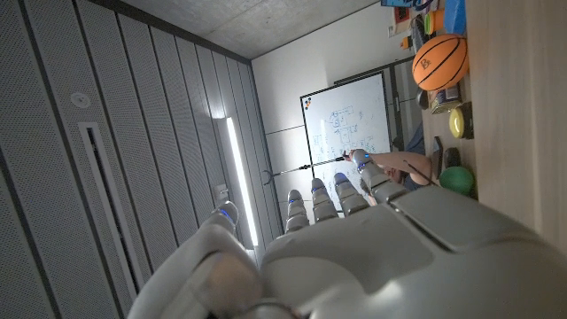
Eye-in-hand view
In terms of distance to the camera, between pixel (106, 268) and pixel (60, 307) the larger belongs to pixel (106, 268).
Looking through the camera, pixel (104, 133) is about 114.1 centimeters away.
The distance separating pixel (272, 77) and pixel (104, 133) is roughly 180.6 centimeters.
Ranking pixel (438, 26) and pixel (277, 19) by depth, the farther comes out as pixel (277, 19).
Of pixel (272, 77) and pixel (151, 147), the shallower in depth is pixel (151, 147).
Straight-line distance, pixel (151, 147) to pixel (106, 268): 70.2 centimeters.
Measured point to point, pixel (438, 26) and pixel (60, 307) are 183.2 centimeters apart.
